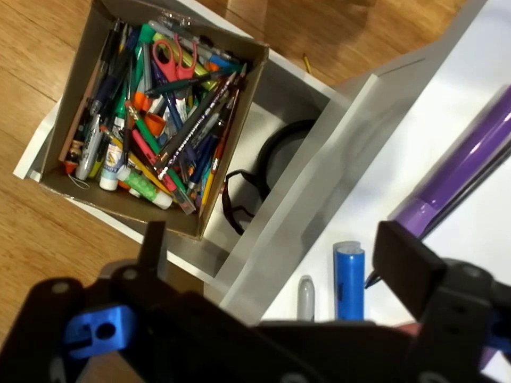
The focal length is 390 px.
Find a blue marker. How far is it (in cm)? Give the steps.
Location: (347, 251)
Endpoints: (334, 280), (363, 280)
Apparent span = 363 - 334 = 29 px
True span: about 1.8 cm
Distance from the camera = focal length * true span / apparent span = 390 * 1.8 / 29 = 24.2 cm
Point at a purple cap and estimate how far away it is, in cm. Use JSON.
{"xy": [475, 150], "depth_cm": 23.9}
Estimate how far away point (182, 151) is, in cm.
48.8
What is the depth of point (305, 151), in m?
0.467
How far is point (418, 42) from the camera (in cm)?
93.7
